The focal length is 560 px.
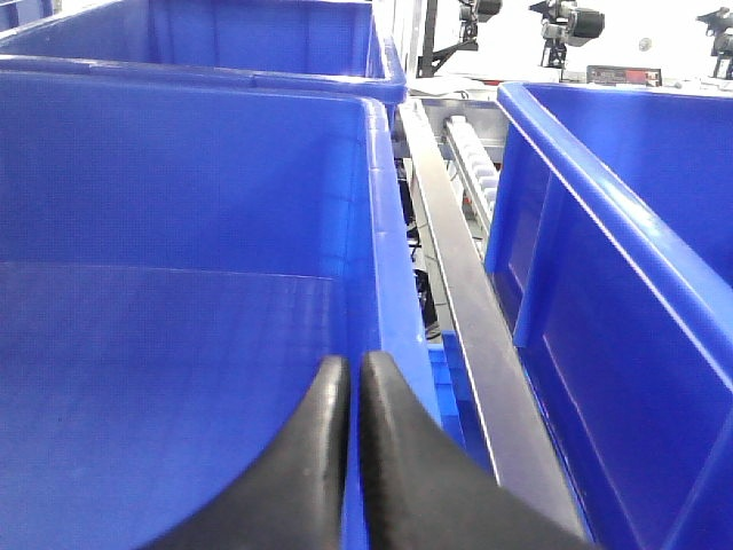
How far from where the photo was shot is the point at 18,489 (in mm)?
290

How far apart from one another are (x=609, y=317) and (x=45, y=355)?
13.81 inches

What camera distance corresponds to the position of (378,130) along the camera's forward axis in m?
0.35

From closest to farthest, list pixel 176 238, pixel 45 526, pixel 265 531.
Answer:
1. pixel 265 531
2. pixel 45 526
3. pixel 176 238

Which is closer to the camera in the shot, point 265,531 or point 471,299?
point 265,531

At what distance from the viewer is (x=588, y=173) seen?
292 mm

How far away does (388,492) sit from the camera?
0.236 ft

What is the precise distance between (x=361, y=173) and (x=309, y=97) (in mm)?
95

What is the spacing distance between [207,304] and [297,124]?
0.15 metres

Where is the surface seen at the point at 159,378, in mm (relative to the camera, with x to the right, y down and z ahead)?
(-124, 83, 365)

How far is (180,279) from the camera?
1.508 ft

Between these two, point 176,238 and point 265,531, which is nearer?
point 265,531

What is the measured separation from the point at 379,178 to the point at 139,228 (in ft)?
0.80

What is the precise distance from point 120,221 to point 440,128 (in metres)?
0.67

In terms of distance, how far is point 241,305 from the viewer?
0.43 m

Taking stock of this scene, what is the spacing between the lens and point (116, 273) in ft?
1.51

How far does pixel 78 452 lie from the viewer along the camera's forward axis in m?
0.31

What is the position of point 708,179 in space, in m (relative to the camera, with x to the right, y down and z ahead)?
(0.297, -0.059, 0.474)

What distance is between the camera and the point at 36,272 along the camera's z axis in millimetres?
459

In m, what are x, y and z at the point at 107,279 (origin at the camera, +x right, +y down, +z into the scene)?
(-0.197, 0.023, 0.454)

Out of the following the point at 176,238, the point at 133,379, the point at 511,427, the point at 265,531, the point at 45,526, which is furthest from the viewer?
the point at 176,238

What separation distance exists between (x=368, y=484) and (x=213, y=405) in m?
0.28

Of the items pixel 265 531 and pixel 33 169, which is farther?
pixel 33 169
